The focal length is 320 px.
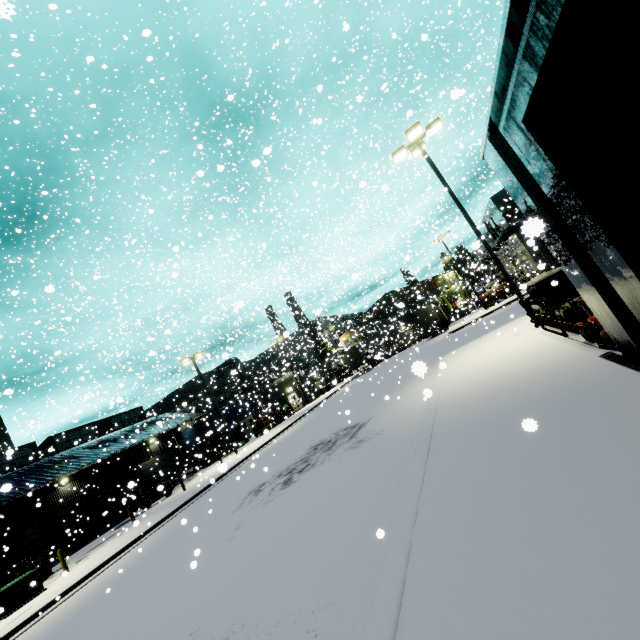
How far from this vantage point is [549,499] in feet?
11.9

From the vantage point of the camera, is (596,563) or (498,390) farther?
(498,390)

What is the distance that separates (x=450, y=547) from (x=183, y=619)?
5567 mm

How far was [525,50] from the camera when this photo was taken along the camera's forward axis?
13.0 feet

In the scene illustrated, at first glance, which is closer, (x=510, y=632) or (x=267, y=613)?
(x=510, y=632)

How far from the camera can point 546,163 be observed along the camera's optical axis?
16.7 feet

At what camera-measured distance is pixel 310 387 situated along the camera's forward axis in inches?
1791

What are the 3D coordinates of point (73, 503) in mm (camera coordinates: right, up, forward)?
(-23073, -17176, 29953)

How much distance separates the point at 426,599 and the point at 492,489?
5.86ft

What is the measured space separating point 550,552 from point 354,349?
1711 inches

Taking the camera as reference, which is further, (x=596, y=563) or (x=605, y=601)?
(x=596, y=563)

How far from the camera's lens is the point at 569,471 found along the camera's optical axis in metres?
3.88

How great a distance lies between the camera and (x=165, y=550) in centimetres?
1145

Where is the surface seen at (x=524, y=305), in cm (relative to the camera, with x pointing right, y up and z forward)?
(794, 56, 1243)

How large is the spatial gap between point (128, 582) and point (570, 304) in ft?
48.8

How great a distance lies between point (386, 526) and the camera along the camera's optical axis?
17.2 ft

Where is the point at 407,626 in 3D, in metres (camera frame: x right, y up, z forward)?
(0.83, -2.91, 3.04)

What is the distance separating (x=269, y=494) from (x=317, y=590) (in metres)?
7.05

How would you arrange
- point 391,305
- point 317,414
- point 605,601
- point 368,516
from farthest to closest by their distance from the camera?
point 391,305 > point 317,414 > point 368,516 > point 605,601

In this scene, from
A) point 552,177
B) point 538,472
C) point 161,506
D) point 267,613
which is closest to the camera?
point 538,472

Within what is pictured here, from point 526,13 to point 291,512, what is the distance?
10211 mm

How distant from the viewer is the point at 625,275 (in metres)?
4.87

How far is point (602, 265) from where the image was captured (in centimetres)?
535
